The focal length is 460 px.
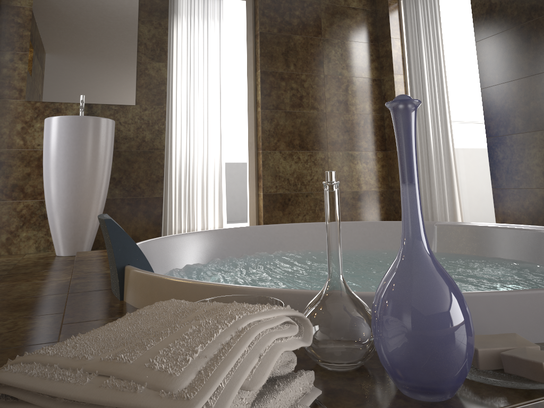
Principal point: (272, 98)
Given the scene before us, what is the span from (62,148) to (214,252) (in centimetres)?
144

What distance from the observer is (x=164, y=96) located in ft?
12.2

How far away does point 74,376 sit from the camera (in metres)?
0.45

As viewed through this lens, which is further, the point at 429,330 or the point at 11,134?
the point at 11,134

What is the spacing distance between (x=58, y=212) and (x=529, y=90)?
314 centimetres

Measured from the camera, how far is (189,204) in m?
3.56

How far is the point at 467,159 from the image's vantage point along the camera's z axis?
4.12 m

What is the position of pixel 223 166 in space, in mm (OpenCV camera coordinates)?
(-394, 554, 3765)

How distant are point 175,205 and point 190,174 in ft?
0.87

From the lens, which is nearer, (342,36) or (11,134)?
(11,134)

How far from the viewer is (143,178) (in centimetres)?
353

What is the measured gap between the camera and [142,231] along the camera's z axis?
11.3 ft

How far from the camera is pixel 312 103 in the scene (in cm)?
418

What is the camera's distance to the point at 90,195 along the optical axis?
301 centimetres

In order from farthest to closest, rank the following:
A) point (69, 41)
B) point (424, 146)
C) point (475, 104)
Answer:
point (475, 104), point (424, 146), point (69, 41)

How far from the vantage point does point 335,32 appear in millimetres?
4421

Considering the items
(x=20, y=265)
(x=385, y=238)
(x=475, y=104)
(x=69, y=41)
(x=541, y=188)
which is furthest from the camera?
(x=475, y=104)

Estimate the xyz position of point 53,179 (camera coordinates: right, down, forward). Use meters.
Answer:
(-1.41, 0.53, 2.97)

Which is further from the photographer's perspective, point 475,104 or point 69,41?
point 475,104

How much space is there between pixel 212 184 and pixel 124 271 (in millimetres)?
2480

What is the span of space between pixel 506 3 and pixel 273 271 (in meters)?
2.51

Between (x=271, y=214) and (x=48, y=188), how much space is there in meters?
1.73

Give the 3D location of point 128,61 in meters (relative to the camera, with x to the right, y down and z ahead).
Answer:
(-1.14, -0.29, 3.65)
